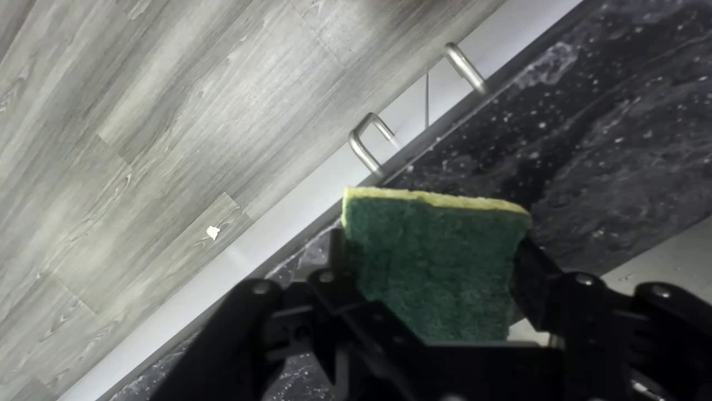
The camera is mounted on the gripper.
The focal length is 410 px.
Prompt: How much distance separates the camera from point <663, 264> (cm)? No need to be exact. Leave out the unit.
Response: 31

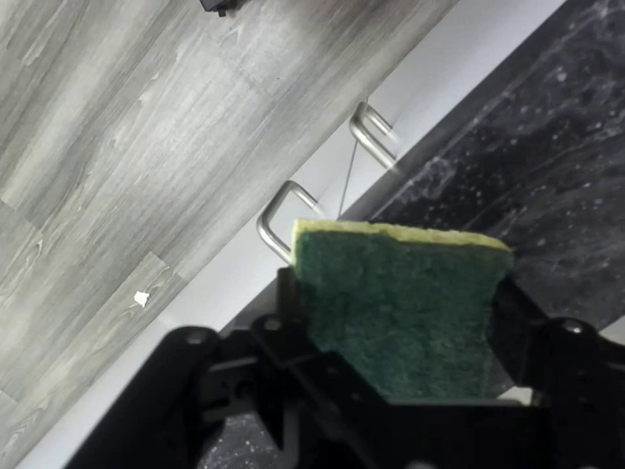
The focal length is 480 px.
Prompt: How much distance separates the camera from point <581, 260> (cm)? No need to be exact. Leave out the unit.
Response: 16

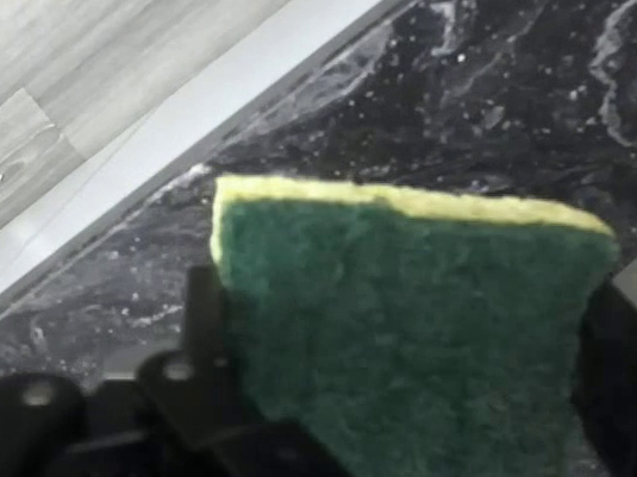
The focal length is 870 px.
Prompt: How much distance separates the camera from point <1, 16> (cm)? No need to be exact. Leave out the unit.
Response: 112

